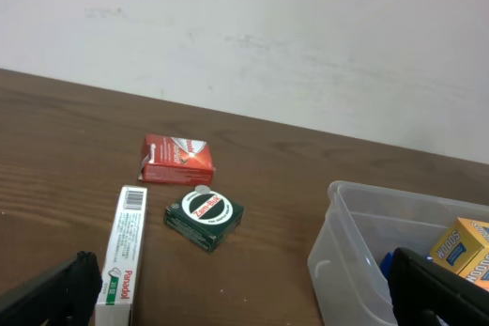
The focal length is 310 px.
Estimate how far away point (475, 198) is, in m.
0.56
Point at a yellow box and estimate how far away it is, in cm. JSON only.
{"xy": [483, 250], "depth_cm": 28.7}
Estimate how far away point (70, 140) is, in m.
0.42
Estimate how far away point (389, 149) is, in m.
0.66
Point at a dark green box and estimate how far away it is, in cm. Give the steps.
Pixel: (204, 216)
Opposite edges: (180, 199), (230, 232)
Apparent size = √((230 − 180)² + (232 − 199)²) = 60 px
Physical size ≈ 6.5 cm
Distance from the camera = focal length × physical size / apparent size = 310 × 6.5 / 60 = 33.6 cm
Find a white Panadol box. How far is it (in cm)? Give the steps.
Pixel: (123, 256)
Opposite edges: (106, 254), (139, 259)
Apparent size = √((139 − 106)² + (259 − 254)²) = 33 px
Physical size ≈ 2.4 cm
Distance from the camera = focal length × physical size / apparent size = 310 × 2.4 / 33 = 22.5 cm
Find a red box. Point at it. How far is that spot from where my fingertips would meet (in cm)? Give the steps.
Where the fingertips would meet: at (234, 266), depth ≈ 9.5 cm
Red box: at (176, 158), depth ≈ 38.6 cm
Ahead = object depth − fingertip depth = 38.6 − 9.5 = 29.1 cm
Right of the fingertips ≈ -7.5 cm
Down from the fingertips ≈ -3.4 cm
Distance = √(ahead² + right² + down²) = √(29.1² + (-7.5)² + (-3.4)²) = 30.2 cm
